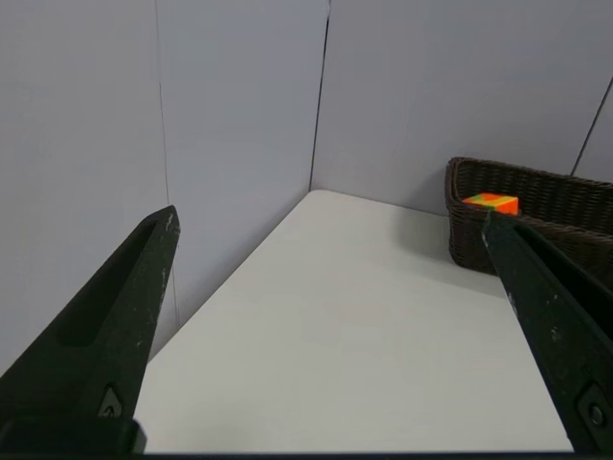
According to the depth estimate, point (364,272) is 52.9 centimeters from the camera.
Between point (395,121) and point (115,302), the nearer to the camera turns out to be point (115,302).
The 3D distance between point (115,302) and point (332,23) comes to 64.3 centimeters.
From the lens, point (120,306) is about 8.1 centimeters away.
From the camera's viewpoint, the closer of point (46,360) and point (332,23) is point (46,360).
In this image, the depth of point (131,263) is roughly 9.4 centimeters.
